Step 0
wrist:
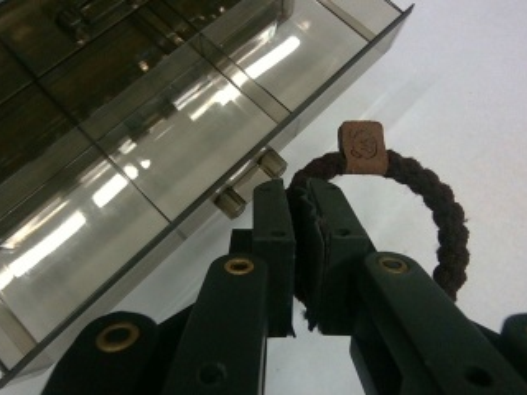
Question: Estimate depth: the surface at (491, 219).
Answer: I'd estimate 19.4cm.

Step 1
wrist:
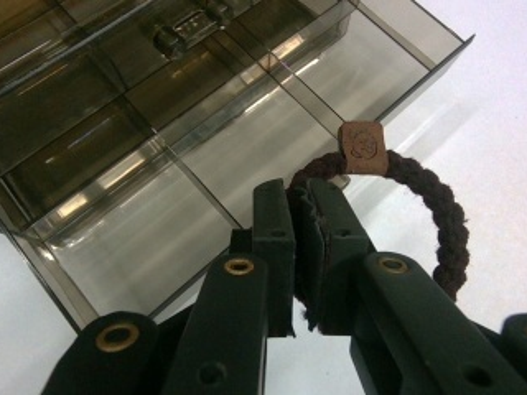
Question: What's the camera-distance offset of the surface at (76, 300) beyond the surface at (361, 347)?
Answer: Something like 11.7cm.

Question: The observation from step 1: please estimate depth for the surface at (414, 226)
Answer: 20.5cm or so.

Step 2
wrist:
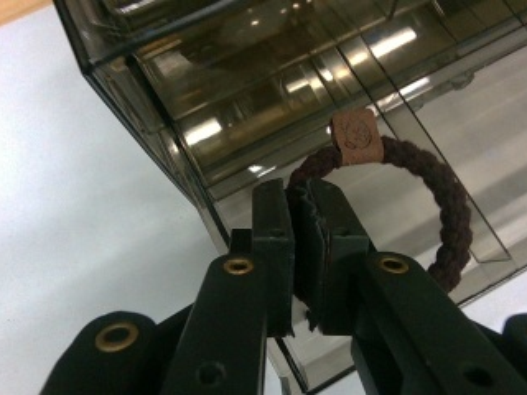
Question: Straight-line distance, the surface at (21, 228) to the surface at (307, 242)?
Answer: approx 15.5cm

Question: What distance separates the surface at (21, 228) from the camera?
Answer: 17.3cm from the camera.

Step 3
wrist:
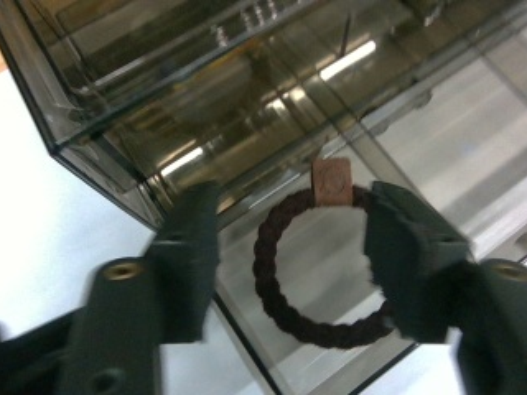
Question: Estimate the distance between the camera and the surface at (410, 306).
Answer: Close to 7.7cm.

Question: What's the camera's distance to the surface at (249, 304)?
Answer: Around 16.2cm.

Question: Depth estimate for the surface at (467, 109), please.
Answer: It's about 18.5cm away.

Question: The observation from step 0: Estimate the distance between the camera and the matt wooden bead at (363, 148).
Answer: That's 9.8cm.

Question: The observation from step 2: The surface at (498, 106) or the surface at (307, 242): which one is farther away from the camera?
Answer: I'd go with the surface at (498, 106).

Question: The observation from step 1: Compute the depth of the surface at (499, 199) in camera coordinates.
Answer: Depth: 21.0cm.

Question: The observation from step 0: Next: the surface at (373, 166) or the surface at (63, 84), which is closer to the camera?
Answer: The surface at (373, 166).

